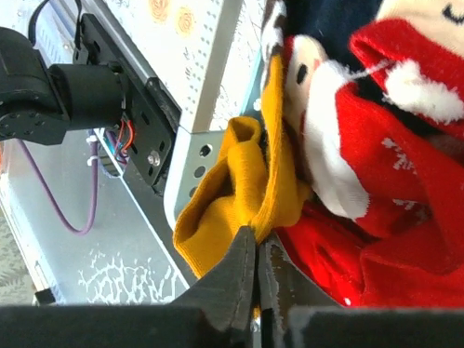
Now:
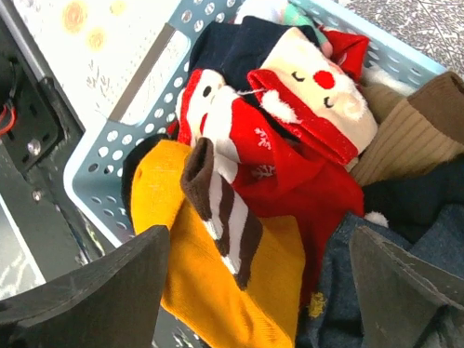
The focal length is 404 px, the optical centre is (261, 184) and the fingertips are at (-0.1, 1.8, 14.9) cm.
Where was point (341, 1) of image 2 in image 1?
out of view
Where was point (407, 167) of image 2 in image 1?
out of view
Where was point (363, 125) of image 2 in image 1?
out of view
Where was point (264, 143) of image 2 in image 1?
[405, 165]
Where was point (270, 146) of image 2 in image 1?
[416, 171]
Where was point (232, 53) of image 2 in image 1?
out of view
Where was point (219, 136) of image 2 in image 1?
[328, 151]
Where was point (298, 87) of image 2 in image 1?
[459, 36]
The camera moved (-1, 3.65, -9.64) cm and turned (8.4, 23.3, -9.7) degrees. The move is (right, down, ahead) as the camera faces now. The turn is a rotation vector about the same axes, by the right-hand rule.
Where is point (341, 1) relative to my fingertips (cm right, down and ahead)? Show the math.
In image 1: out of view, so can't triangulate
Estimated depth ~ 31.6 cm
Right of the camera = (x - centre x) * depth / focal length = (341 - 261) * 31.6 / 404 = 6.3 cm
Down from the camera = (y - centre y) * depth / focal length = (1 - 184) * 31.6 / 404 = -14.3 cm
Offset = (right, down, depth) - fingertips = (6.3, -14.3, 31.6) - (-0.1, 1.8, 14.9) = (6.4, -16.1, 16.7) cm
Between the fingers? no
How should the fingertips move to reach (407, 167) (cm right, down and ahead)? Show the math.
In image 1: out of view, so can't triangulate
Estimated depth ~ 23.9 cm
Right of the camera = (x - centre x) * depth / focal length = (407 - 261) * 23.9 / 404 = 8.6 cm
Down from the camera = (y - centre y) * depth / focal length = (167 - 184) * 23.9 / 404 = -1.0 cm
Offset = (right, down, depth) - fingertips = (8.6, -1.0, 23.9) - (-0.1, 1.8, 14.9) = (8.7, -2.8, 9.0) cm
Between the fingers? no
